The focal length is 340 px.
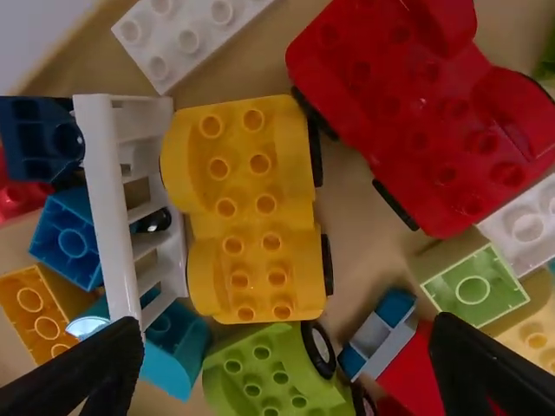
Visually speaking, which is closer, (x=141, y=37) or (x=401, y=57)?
(x=401, y=57)

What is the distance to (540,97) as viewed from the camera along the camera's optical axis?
114 millimetres

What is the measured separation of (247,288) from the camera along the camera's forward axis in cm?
14.6

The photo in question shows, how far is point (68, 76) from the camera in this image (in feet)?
0.499

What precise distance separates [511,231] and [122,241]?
0.501 feet

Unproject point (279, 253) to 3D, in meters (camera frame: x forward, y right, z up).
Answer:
(0.140, -0.002, -0.017)

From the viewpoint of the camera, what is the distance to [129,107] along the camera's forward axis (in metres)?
0.129

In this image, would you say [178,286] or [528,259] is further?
[178,286]

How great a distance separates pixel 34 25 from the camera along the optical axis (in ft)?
0.496

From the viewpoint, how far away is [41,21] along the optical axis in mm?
150

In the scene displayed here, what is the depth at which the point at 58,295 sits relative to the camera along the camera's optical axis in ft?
0.520

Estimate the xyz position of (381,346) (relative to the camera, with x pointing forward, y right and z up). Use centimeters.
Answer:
(15.4, 4.4, -6.2)

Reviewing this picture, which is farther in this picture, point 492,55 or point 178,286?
point 178,286

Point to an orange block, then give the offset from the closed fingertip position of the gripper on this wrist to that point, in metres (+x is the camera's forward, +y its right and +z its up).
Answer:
(43, 312), offset (0.071, -0.120, -0.016)

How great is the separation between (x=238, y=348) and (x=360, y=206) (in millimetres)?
88

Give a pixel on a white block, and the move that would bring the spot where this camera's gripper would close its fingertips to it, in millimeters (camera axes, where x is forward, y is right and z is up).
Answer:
(191,35), offset (42, -39, 106)

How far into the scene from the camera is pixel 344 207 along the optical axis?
0.155 m

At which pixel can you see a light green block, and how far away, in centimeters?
(474, 290), 13.7 centimeters

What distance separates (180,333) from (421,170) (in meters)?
0.129

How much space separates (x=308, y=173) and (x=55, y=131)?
0.093 m
